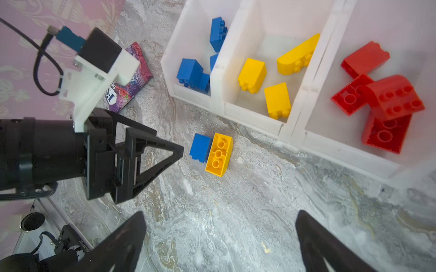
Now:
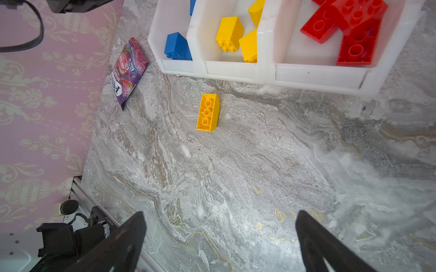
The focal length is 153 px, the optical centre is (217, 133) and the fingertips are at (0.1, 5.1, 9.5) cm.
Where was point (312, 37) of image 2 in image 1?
[341, 108]
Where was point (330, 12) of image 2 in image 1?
[363, 90]
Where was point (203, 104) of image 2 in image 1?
[215, 143]
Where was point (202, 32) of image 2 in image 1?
[228, 74]
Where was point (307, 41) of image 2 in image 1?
[331, 107]
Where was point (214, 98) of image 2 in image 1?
[229, 141]
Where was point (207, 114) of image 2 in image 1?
[220, 156]
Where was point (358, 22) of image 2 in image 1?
[395, 115]
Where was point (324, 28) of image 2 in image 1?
[354, 103]
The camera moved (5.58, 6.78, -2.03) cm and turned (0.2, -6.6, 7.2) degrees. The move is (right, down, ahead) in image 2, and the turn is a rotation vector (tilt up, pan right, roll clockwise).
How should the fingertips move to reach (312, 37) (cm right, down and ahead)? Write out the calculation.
In image 1: (341, 108)
Lens distortion: small
Corrected for the turn = (341, 108) rotated by (-0.2, 6.6, -7.2) degrees = (368, 88)
Disparity in x = 368 − 312 = 56 px
Pixels from centre = 368 − 217 = 151 px
Depth = (focal length × move right − pixels from centre × move ahead) ÷ disparity = (153 × 5.58 − 151 × (-2.03)) ÷ 56 = (853.74 − (-306.53)) ÷ 56 = 1160.27 ÷ 56 = 20.7 cm
Right of the camera ≈ 12.8 cm
Down from the camera ≈ -12.1 cm
Offset = (right, down, depth) − fingertips = (12.8, -12.1, 20.7) − (0.1, 5.1, 9.5) = (12.7, -17.2, 11.2) cm
Would closing now pinch that exact spot? no
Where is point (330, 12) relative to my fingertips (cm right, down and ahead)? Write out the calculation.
In image 1: (363, 90)
Lens distortion: small
Corrected for the turn = (363, 90) rotated by (-0.2, 6.6, -7.2) degrees = (393, 64)
Disparity in x = 393 − 330 = 63 px
Pixels from centre = 393 − 217 = 176 px
Depth = (focal length × move right − pixels from centre × move ahead) ÷ disparity = (153 × 5.58 − 176 × (-2.03)) ÷ 63 = (853.74 − (-357.28)) ÷ 63 = 1211.02 ÷ 63 = 19.2 cm
Right of the camera ≈ 14.2 cm
Down from the camera ≈ -14.2 cm
Offset = (right, down, depth) − fingertips = (14.2, -14.2, 19.2) − (0.1, 5.1, 9.5) = (14.1, -19.3, 9.7) cm
Would closing now pinch that exact spot? no
